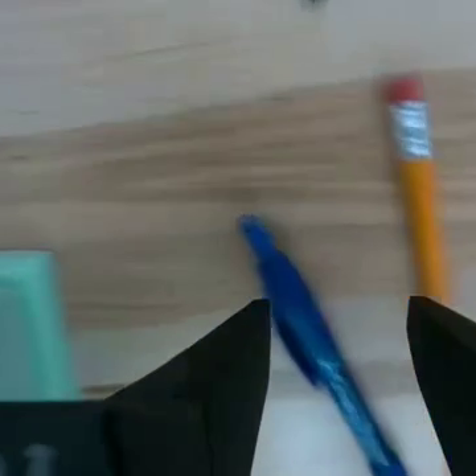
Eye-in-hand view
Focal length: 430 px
Prompt: how to center the jaws on the dark blue pen at x=298, y=317? left or right, up or down, how much
Response: 1.0 cm left and 0.8 cm down

Prompt: Give me the fingertip distance to the pencil at x=406, y=98.
Response: 5.9 cm

Prompt: How far forward along the gripper's axis does the dark blue pen at x=298, y=317 sit relative to the gripper's fingertips?
Response: 1.4 cm

